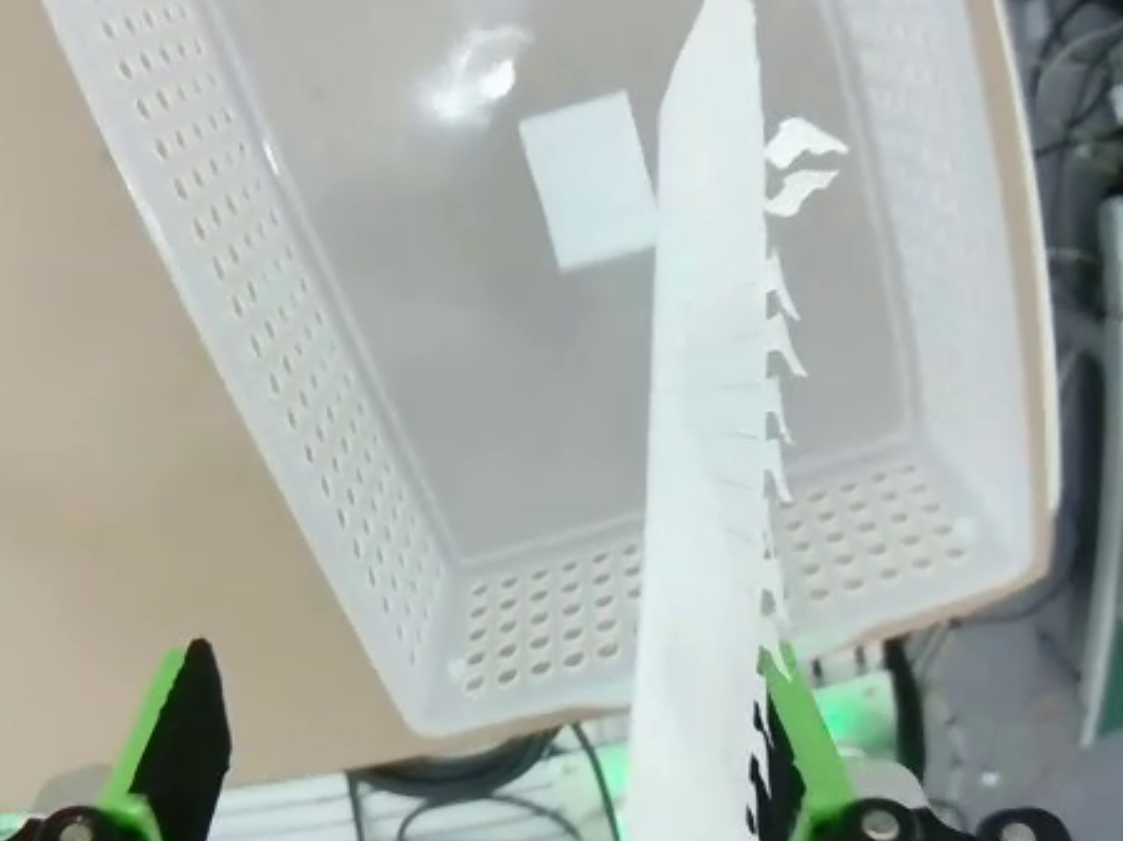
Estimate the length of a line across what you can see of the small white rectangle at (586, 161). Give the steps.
True size: about 5.2 cm
Opposite edges: (570, 105), (615, 258)
Size in the image = sqrt((615 - 570)^2 + (258 - 105)^2) = 159 px
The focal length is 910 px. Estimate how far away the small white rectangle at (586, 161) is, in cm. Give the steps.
Depth = focal length * true size / size in the image = 910 * 5.2 / 159 = 29.8 cm
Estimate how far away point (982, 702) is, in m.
1.531
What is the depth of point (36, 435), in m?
0.337
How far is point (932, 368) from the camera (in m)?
0.288
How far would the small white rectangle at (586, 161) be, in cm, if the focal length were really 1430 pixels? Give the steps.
Depth = focal length * true size / size in the image = 1430 * 5.2 / 159 = 46.8 cm
